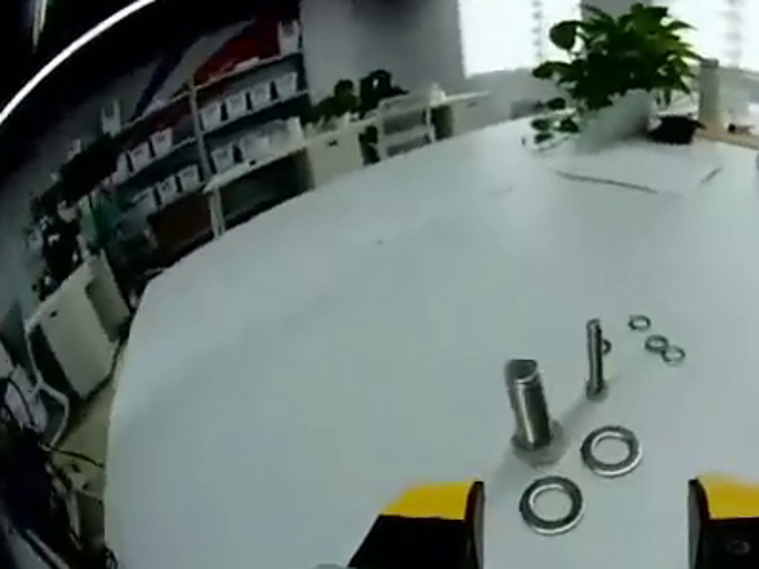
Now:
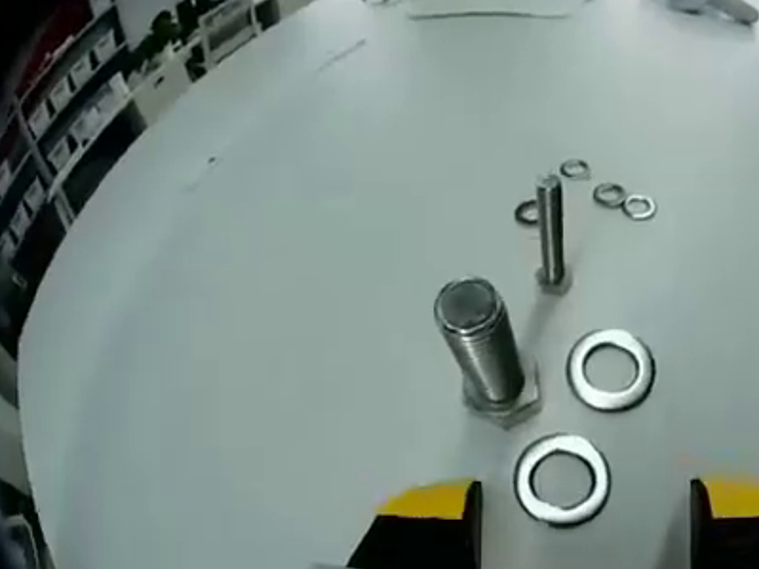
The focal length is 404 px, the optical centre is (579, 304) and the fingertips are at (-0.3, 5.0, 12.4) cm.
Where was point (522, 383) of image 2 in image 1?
[549, 440]
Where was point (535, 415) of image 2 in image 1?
[553, 464]
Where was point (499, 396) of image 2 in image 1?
[534, 442]
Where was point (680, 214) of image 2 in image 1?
[705, 366]
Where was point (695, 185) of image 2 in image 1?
[725, 345]
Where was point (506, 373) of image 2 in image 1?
[540, 428]
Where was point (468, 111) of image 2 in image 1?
[580, 266]
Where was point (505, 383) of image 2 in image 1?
[538, 435]
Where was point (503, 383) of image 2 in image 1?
[537, 434]
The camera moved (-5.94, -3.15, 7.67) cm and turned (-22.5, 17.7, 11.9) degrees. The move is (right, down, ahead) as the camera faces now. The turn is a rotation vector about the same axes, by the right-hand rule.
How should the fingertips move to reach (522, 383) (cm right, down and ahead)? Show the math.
Same point in image 1: (549, 440)
Lens distortion: small
Corrected for the turn = (549, 440) rotated by (22.5, -17.7, -11.9) degrees = (434, 296)
Disparity in x = 434 - 522 = -88 px
Pixels from centre = 434 - 579 = -145 px
Depth = (focal length × move right - pixels from centre × move ahead) / disparity = (404 × (-5.94) - (-145) × 7.67) / (-88) = (-2399.76 - (-1112.15)) / (-88) = -1287.61 / (-88) = 14.6 cm
Right of the camera = (x - centre x) × depth / focal length = (522 - 579) × 14.6 / 404 = -2.1 cm
Down from the camera = (y - centre y) × depth / focal length = (383 - 304) × 14.6 / 404 = 2.9 cm
From the fingertips = (right, down, depth) - fingertips = (-2.1, 2.9, 14.6) - (-0.3, 5.0, 12.4) = (-1.8, -2.1, 2.2) cm
Between the fingers? no
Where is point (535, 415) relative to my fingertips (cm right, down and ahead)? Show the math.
Same point in image 1: (553, 464)
Lens distortion: too large to triangulate
Depth by eye ≈ 15.6 cm
Right of the camera ≈ -1.8 cm
Down from the camera ≈ 4.4 cm
From the fingertips = (right, down, depth) - fingertips = (-1.8, 4.4, 15.6) - (-0.3, 5.0, 12.4) = (-1.5, -0.6, 3.2) cm
Between the fingers? no
